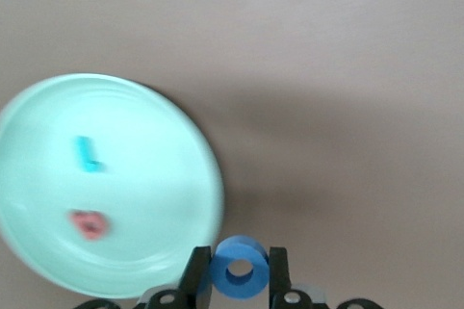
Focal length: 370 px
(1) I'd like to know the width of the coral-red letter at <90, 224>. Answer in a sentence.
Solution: The estimated width of the coral-red letter at <90, 224> is 2.8 centimetres.
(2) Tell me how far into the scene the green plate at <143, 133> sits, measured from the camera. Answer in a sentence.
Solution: The range from the camera to the green plate at <143, 133> is 31.2 centimetres.
